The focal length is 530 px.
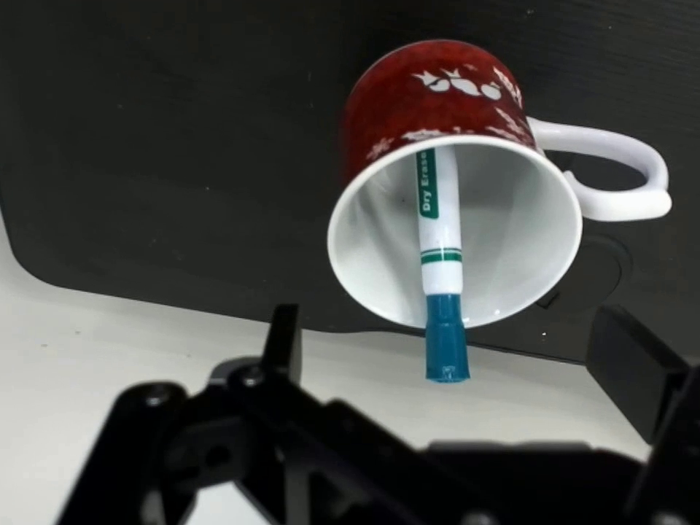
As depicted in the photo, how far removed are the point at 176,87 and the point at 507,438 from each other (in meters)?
0.365

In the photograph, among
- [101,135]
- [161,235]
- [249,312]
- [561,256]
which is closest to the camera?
[561,256]

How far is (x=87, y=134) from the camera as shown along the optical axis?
0.279 meters

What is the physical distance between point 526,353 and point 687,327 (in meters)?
0.108

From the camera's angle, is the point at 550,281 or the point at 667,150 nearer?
the point at 550,281

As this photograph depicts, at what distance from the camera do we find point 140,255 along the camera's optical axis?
334 millimetres

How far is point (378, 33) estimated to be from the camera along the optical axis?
9.64 inches

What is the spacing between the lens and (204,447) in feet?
0.363

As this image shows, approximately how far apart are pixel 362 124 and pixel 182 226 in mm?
157

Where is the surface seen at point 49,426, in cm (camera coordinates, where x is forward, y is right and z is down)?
(40.1, -22.6, 12.4)

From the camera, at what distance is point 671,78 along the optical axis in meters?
0.259

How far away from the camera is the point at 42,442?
39.5 centimetres

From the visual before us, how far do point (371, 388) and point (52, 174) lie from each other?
28.2 centimetres

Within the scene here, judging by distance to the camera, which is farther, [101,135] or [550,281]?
[101,135]

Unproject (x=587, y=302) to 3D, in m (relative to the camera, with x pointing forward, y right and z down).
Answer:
(0.356, 0.157, 0.027)

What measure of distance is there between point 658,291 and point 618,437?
0.575 ft

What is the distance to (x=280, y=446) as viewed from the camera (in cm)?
9.6

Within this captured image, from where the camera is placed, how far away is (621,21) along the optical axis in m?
0.242

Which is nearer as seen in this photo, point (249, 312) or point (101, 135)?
point (101, 135)

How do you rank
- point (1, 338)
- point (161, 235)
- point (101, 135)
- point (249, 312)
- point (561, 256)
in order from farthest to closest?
point (1, 338) > point (249, 312) > point (161, 235) > point (101, 135) > point (561, 256)

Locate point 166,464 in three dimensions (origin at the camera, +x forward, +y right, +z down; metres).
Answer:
(0.091, -0.031, 0.035)

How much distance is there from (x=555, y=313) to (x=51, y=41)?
0.330m

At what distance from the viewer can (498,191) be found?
244 mm
